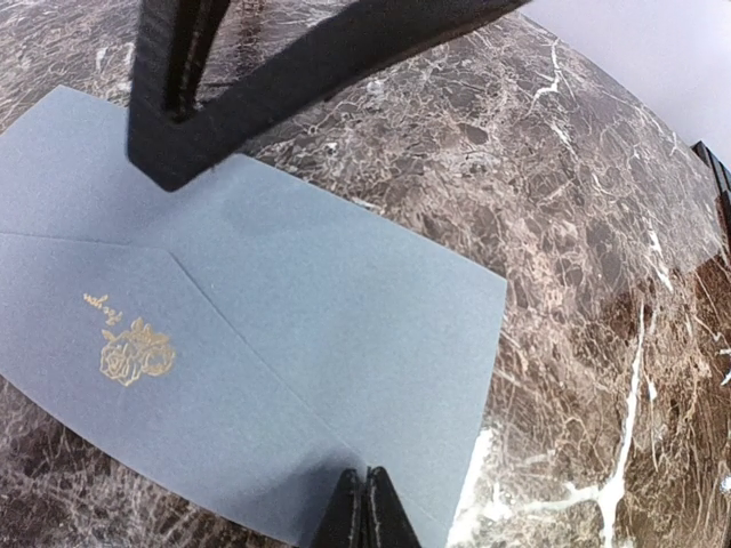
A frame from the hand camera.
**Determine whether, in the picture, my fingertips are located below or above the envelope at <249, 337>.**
below

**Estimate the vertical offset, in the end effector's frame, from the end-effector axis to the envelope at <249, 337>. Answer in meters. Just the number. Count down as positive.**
-0.027

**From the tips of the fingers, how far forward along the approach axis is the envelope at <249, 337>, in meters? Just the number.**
0.029

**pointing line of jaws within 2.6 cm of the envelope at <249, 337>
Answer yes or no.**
no

